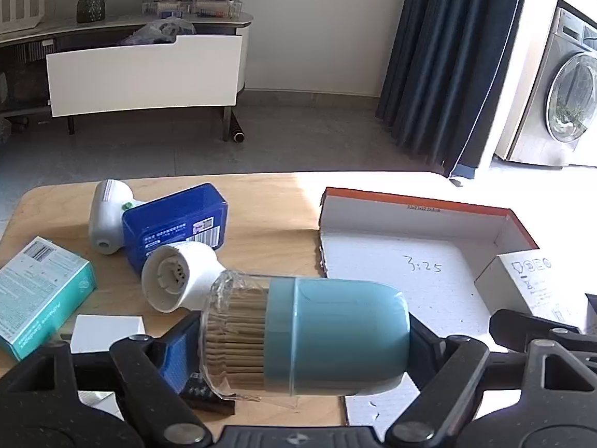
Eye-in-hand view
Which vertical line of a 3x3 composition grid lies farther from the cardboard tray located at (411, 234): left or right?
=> left
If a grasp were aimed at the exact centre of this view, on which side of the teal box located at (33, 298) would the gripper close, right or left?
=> right
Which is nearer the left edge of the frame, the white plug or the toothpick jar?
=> the white plug
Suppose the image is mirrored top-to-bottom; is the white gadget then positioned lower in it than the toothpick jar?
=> yes
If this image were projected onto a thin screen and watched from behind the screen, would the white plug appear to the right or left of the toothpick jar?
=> right
